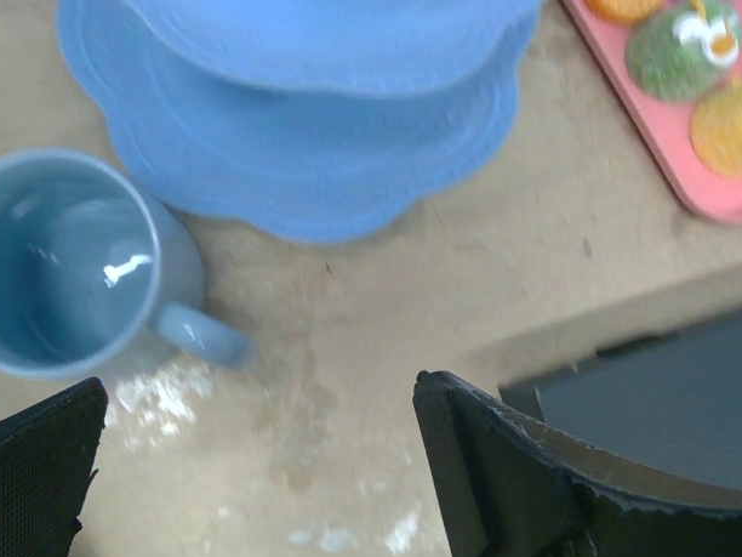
To line up with the gripper, the top tier located at (358,47) must be moved to the left in this image.
To come in line with the gripper, the pink tray located at (732,200) has to travel across the image to the left.
Pushing the top tier located at (358,47) to the pink tray located at (732,200) moves it, in depth from the camera, farther
Vertical direction of the top tier located at (358,47) from the pink tray located at (732,200) in the frame: up
